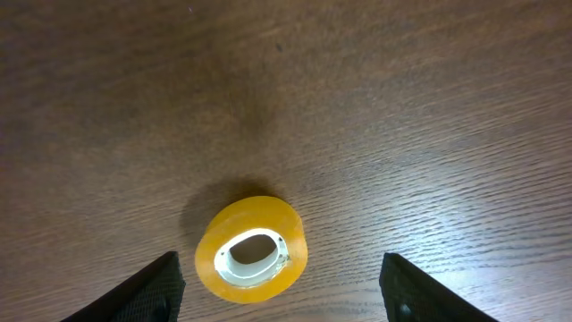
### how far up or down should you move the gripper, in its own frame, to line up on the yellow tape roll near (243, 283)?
Down: 5.0cm.

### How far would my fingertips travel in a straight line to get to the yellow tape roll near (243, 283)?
6.7cm.

